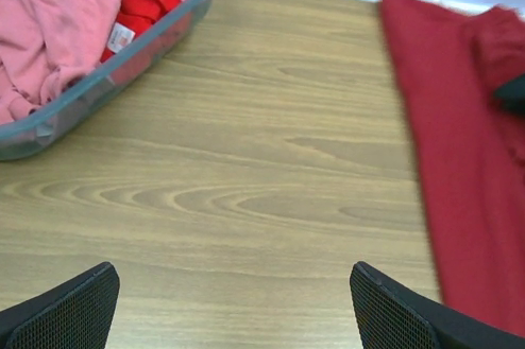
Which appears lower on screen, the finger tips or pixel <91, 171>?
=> the finger tips
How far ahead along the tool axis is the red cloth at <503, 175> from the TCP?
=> roughly 231 mm
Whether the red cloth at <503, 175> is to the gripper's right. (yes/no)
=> yes
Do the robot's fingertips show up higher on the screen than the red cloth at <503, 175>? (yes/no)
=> no
